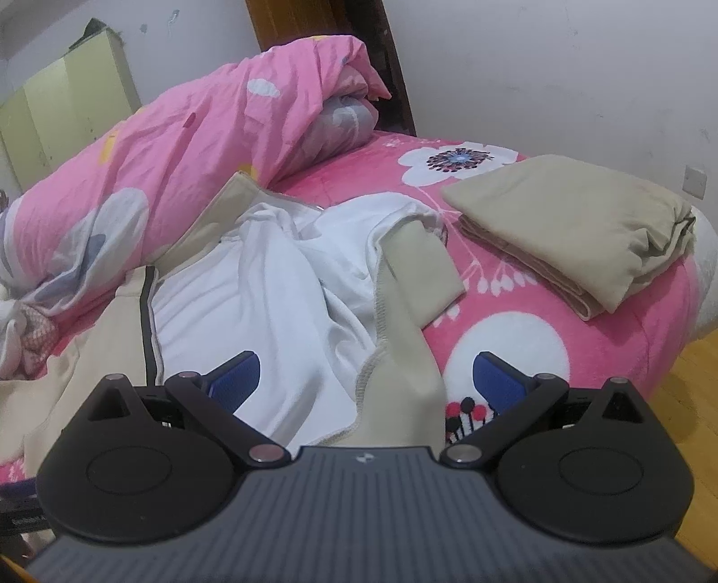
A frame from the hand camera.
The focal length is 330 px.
Point <446, 21> or point <202, 70>, farther from camera? -> point <202, 70>
Estimate the true distance between point <202, 70> and point <209, 38>. -> 0.26 metres
Compared to point <489, 71>, how much farther from the lens is point <435, 47>? -> 0.19 metres
what depth is point <475, 544> at -> 0.03 metres
Compare the depth of point <502, 3> and point <209, 38>. Which is farther? -> point <209, 38>
Distance of point <489, 71> relative to point <446, 21>? -> 0.36 metres
How far is point <435, 47> away from point <475, 544>? -> 1.94 metres
